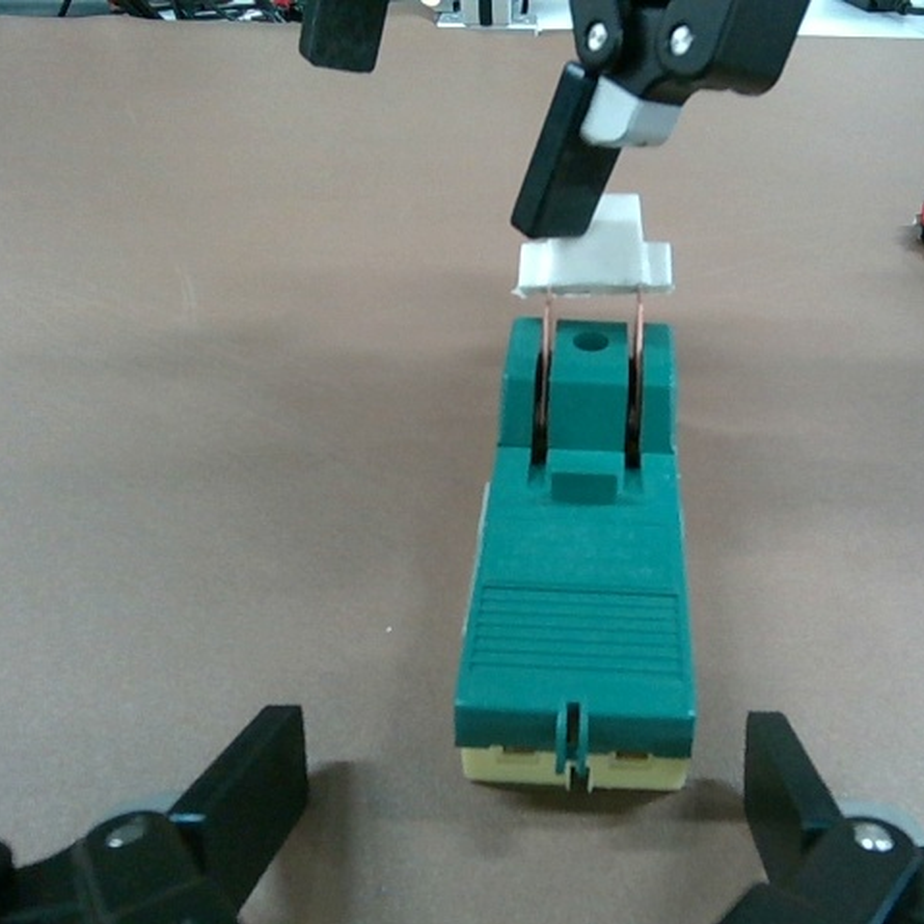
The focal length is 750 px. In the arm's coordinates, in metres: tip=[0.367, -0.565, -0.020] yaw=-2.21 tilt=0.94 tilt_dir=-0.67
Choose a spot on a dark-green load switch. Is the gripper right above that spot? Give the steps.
Dark-green load switch: pixel (579, 581)
Where the gripper would land: (526, 753)
Offset right in the image ≈ 0.011 m
Offset up in the image ≈ 0.014 m
Image right, in the arm's axes = (cos(yaw), sin(yaw)) = (cos(-2.21), sin(-2.21)) = (-0.597, -0.803)
Image up, in the arm's axes = (-sin(yaw), cos(yaw)) = (0.803, -0.597)
Move = offset right × image right + offset up × image up = 0.011 × (-0.597, -0.803) + 0.014 × (0.803, -0.597) = (0.005, -0.017) m
Target = tip + move = (0.367, -0.565) + (0.005, -0.017) = (0.372, -0.582) m
Length of the move = √(0.005² + (-0.017)²) = 0.018 m
Lined up (within 0.02 m)? 0.018 < 0.02, so yes
